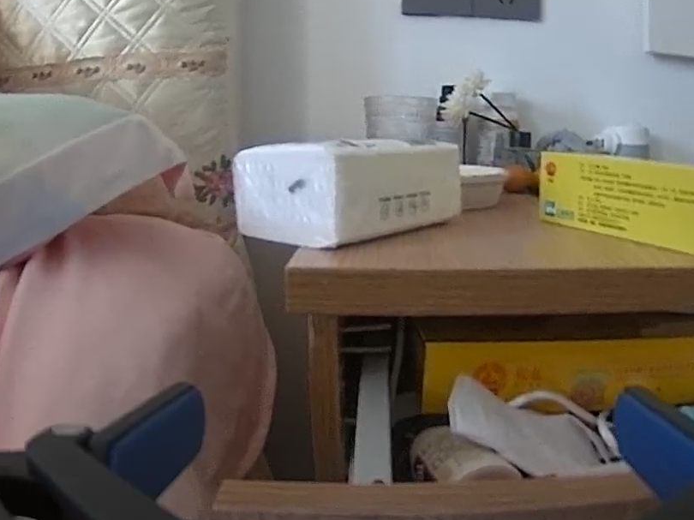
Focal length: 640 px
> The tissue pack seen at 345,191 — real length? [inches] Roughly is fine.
~6 in
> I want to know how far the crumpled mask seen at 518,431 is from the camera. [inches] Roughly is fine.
~14 in
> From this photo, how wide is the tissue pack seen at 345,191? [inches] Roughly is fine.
~2 in
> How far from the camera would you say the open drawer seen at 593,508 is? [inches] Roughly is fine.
~7 in
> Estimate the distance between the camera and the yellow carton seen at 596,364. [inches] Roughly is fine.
~16 in
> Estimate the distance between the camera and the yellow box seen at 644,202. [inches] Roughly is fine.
~15 in
